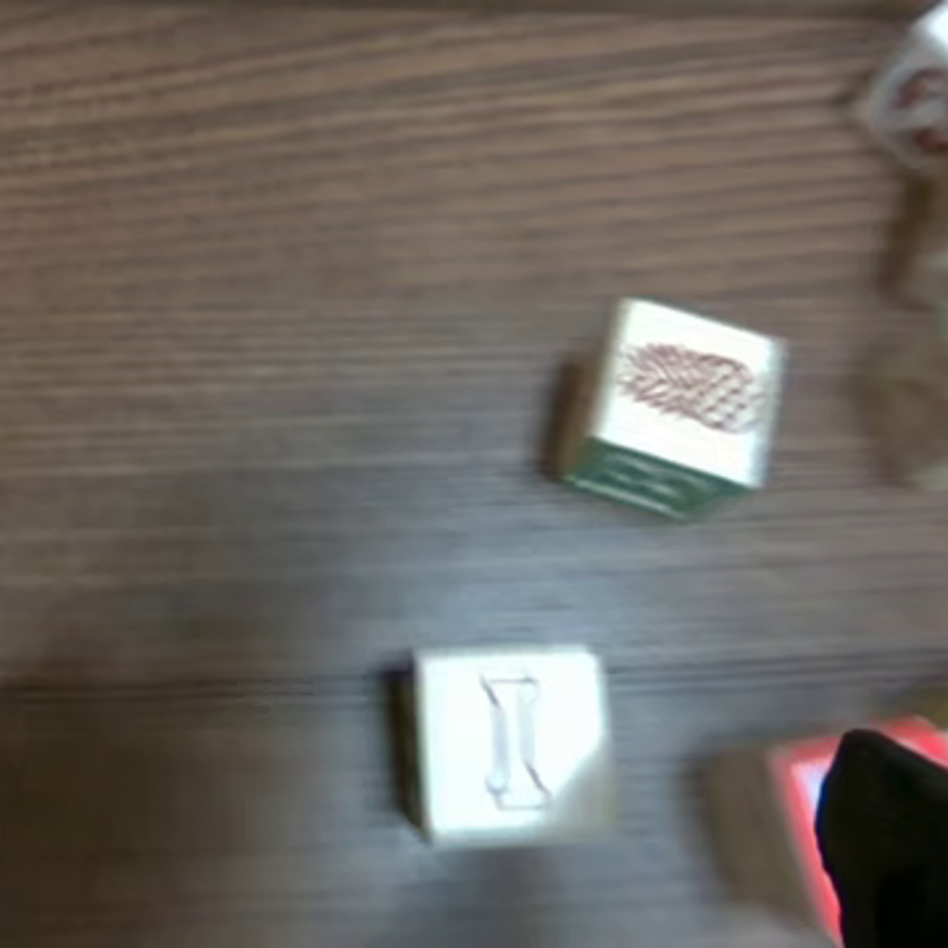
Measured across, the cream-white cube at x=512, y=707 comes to 0.032 m.
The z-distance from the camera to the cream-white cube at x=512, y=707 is 0.141 m.
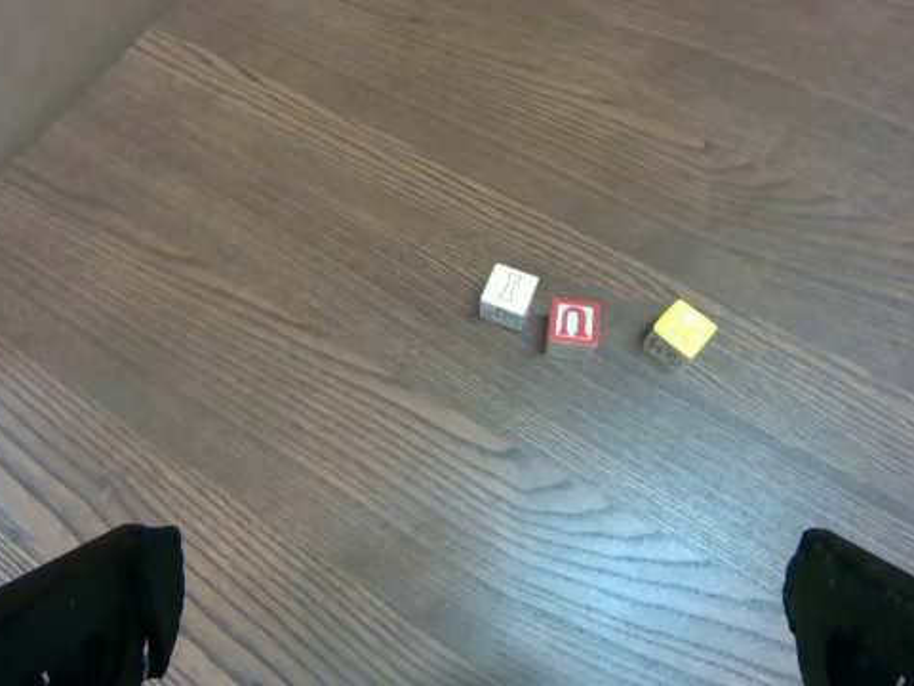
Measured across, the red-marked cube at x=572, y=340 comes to 0.032 m.
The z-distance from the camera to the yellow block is 0.386 m.
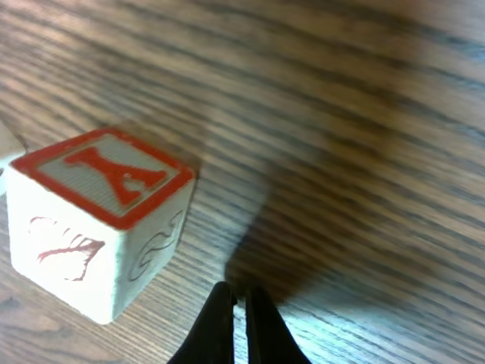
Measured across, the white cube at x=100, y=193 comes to 0.043 m.
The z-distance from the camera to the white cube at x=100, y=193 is 0.067 m.
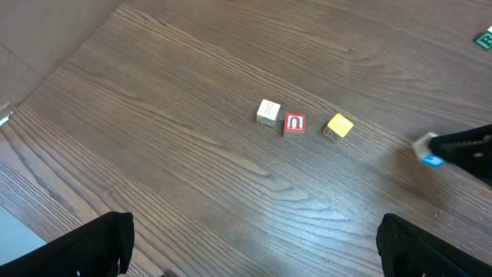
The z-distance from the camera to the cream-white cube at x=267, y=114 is 0.393 m.
